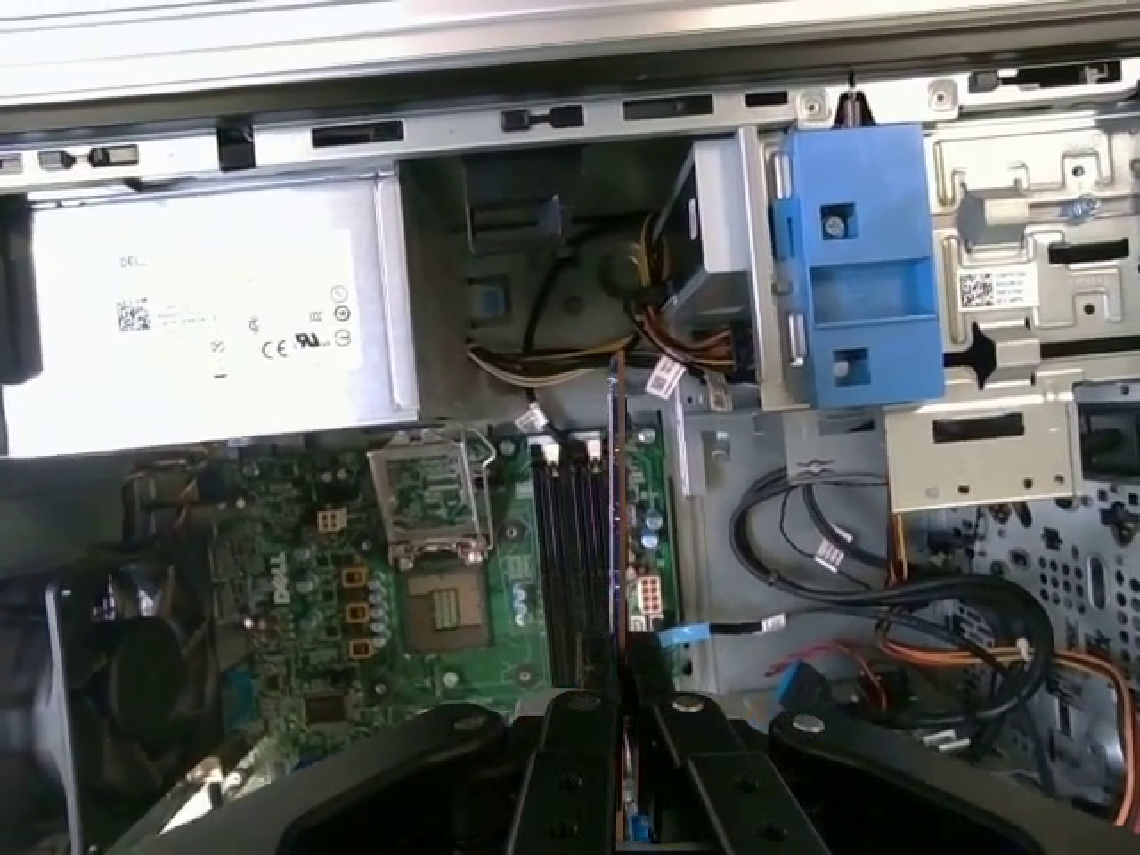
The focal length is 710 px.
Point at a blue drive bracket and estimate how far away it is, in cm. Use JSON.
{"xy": [852, 223], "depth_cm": 20.8}
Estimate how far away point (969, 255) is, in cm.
21.5
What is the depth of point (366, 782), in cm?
8.7
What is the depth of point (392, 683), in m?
0.36
